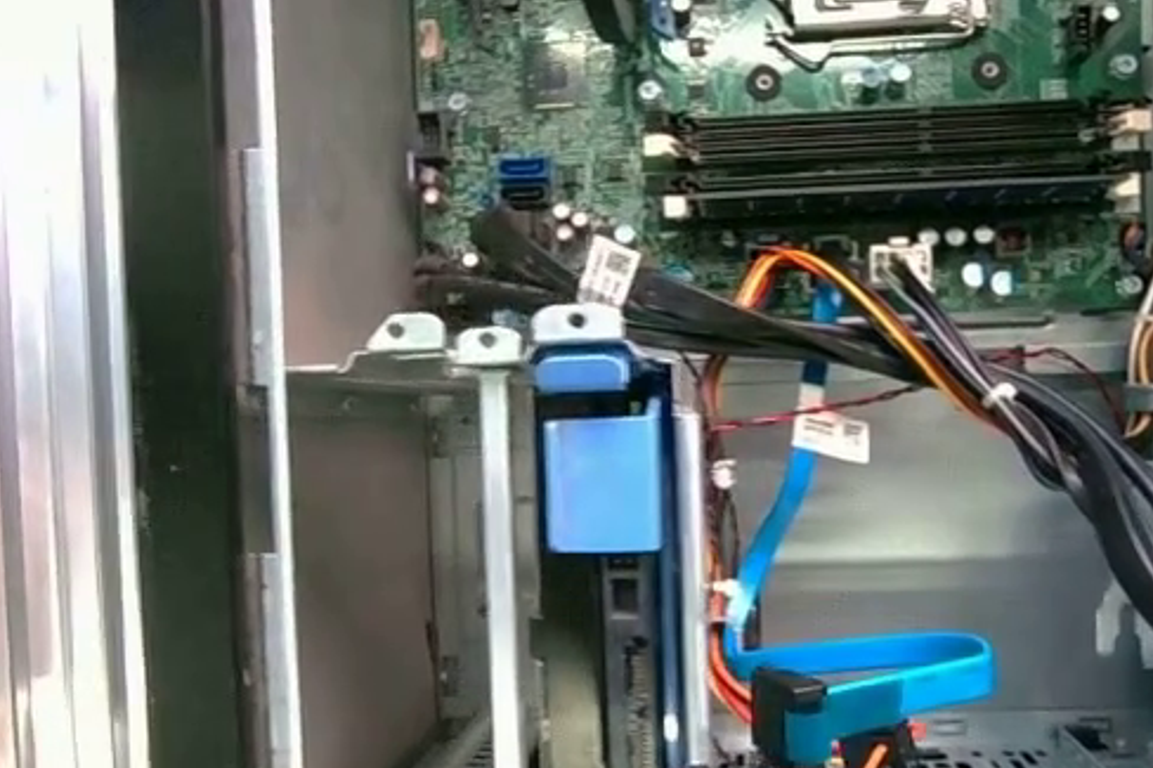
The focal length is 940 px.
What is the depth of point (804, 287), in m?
0.31
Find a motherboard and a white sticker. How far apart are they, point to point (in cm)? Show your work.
Motherboard: at (700, 67), depth ~ 31.5 cm
White sticker: at (828, 433), depth ~ 27.5 cm
Gap in the image plane ~ 12.9 cm
Depth gap = 31.5 - 27.5 = 4.0 cm
Straight-line distance = sqrt(gap in the image plane**2 + depth gap**2) = sqrt(12.9**2 + 4.0**2) = 13.5 cm
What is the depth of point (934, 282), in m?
0.31
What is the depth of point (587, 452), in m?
0.18
